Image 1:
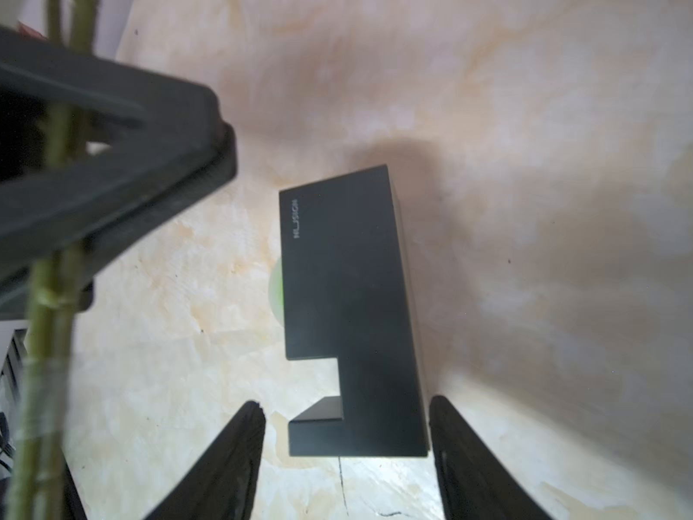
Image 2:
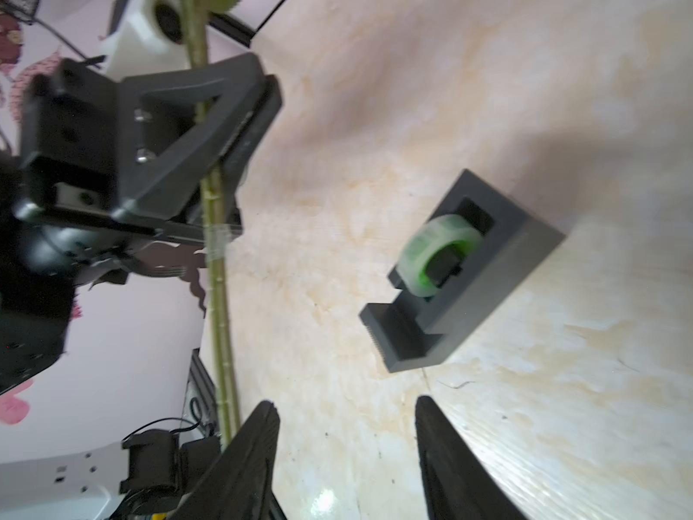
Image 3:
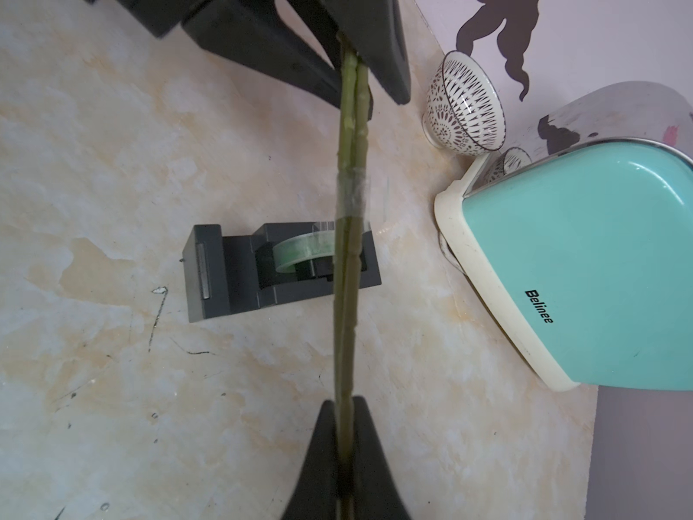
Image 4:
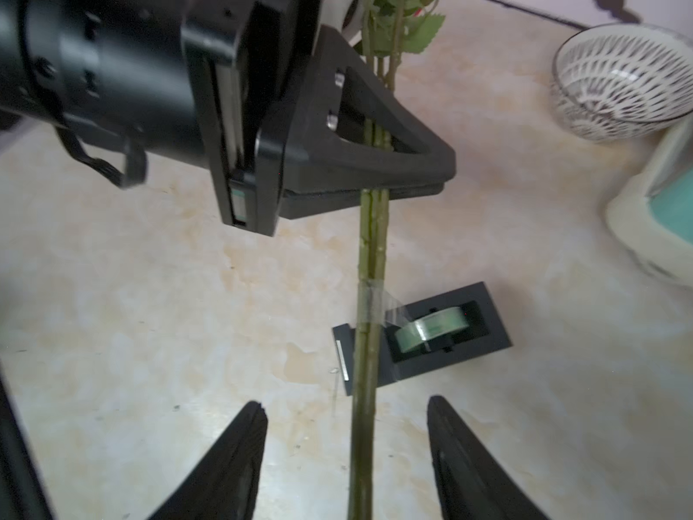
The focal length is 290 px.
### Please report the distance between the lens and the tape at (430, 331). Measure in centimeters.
18.7

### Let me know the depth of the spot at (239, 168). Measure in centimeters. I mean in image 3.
21.9

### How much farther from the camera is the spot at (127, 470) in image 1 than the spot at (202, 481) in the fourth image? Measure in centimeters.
21.5

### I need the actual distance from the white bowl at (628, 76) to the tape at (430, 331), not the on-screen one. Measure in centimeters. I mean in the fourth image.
32.6

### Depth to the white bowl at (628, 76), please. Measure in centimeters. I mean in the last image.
28.5

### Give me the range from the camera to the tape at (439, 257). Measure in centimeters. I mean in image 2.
15.5

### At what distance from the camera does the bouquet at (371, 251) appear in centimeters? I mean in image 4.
12.2

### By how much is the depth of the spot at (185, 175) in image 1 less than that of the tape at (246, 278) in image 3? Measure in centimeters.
9.8

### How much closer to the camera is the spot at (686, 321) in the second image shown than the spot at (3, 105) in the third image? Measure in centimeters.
2.2

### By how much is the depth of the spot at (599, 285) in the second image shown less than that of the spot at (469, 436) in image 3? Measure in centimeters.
15.1

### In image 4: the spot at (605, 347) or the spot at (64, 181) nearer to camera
spot at (605, 347)

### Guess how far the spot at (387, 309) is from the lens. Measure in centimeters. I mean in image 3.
27.4

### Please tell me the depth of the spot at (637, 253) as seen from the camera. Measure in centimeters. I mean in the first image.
11.8

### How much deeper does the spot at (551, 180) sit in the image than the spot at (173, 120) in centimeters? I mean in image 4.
19.6

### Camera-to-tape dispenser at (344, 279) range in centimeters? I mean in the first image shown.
13.0

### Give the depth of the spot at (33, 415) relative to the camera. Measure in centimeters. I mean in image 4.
27.8

